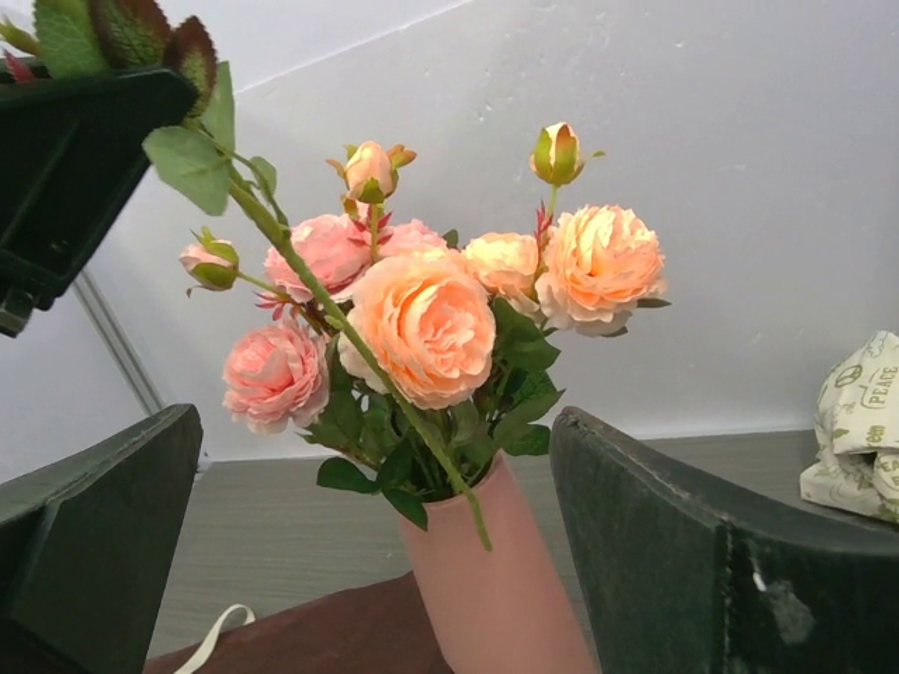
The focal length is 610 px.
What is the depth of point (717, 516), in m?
0.079
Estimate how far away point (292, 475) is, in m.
1.023
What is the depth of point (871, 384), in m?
0.570
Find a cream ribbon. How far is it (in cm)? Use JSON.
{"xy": [208, 646], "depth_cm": 73.4}
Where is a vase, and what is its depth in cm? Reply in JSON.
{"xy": [495, 593], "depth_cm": 43.0}
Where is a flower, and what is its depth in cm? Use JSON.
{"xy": [276, 368], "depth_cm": 34.4}
